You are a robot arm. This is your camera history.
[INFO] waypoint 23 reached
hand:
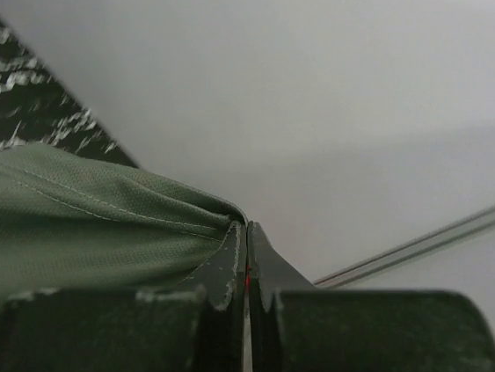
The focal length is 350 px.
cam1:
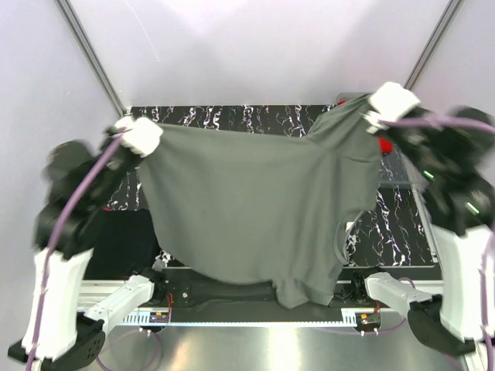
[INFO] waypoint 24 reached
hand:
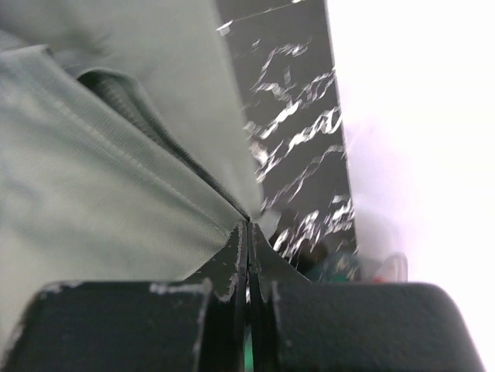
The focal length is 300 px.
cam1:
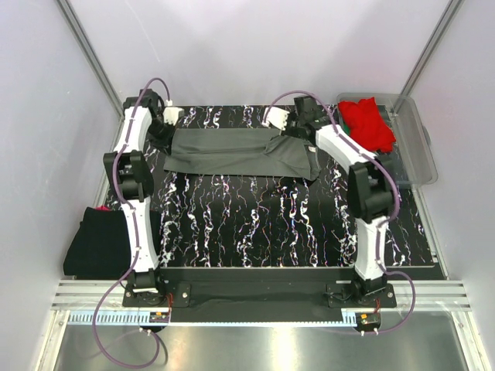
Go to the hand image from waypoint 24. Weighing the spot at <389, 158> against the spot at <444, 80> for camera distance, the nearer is the spot at <444, 80>.
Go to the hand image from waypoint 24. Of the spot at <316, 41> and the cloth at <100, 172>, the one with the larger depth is the spot at <316, 41>.
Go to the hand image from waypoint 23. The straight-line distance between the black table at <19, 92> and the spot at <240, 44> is 46.6 cm.
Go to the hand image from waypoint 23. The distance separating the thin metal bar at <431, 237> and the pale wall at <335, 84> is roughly 34.0 cm.
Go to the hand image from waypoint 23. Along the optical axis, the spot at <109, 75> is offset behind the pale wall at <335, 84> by 14.7 cm.
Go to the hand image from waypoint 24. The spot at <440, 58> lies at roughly 25.1 cm from the camera.
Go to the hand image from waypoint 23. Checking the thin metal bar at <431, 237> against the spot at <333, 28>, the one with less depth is the spot at <333, 28>.
